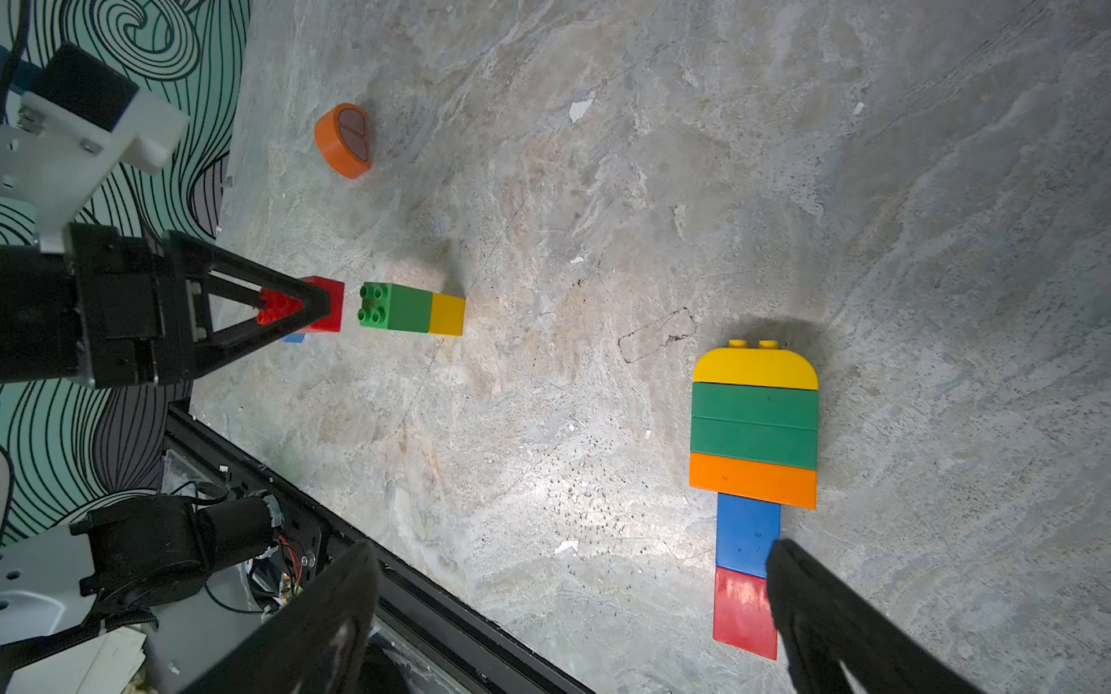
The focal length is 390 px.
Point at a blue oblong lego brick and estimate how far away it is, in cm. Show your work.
Position in the image: (746, 519)
Endpoints: (738, 571), (752, 499)
Size in pixels = √((752 - 738)² + (571 - 499)²) = 73 px
Physical size ≈ 3.9 cm
Distance = focal length × physical size / size in pixels = 390 × 3.9 / 73 = 20.8 cm
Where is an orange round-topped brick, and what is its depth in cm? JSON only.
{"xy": [341, 131], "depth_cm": 39.8}
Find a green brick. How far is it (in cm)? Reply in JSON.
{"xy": [731, 439], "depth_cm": 22.3}
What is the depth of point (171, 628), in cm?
56.0
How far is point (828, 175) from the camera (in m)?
0.23
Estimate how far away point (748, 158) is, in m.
0.26
